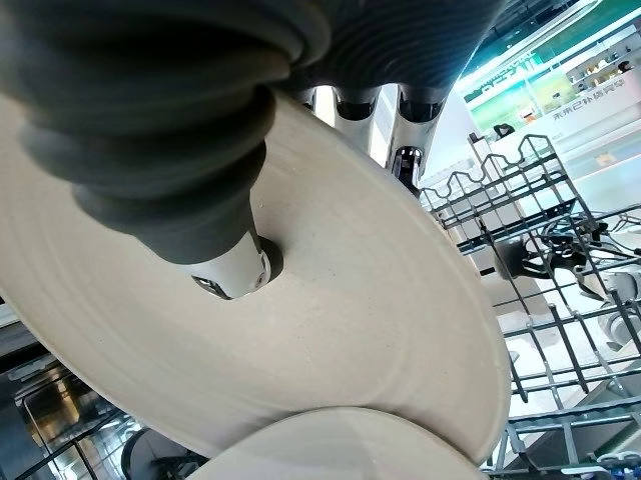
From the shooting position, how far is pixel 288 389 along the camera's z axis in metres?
0.170

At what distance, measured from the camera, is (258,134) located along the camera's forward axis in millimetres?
61

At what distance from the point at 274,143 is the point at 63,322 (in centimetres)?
15.9

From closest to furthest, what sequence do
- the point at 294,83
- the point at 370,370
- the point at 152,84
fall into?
1. the point at 152,84
2. the point at 294,83
3. the point at 370,370

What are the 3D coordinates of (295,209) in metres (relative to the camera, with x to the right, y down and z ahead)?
(-0.003, -0.015, 0.102)

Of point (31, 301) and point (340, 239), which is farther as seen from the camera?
point (31, 301)

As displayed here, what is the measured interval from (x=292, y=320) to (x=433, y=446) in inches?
3.16

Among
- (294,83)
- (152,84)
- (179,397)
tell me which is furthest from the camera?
(179,397)

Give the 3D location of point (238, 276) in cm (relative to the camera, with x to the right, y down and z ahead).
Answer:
(-1.9, 0.6, 8.9)

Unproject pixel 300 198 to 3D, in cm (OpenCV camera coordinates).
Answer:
(-0.2, -1.7, 9.7)

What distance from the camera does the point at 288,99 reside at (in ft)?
0.246

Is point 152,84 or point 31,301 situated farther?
point 31,301

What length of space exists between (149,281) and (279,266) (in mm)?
75

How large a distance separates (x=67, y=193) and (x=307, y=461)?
0.537 feet

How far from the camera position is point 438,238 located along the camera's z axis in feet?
0.285

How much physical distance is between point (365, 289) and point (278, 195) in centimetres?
4.8

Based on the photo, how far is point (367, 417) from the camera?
5.87 inches

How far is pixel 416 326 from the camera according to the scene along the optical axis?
0.116 metres

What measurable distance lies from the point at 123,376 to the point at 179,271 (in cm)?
9.3

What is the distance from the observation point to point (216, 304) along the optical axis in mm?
156

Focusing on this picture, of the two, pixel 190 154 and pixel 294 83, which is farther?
pixel 294 83

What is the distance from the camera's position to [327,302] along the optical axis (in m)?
0.131

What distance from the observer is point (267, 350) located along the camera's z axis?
16.2cm
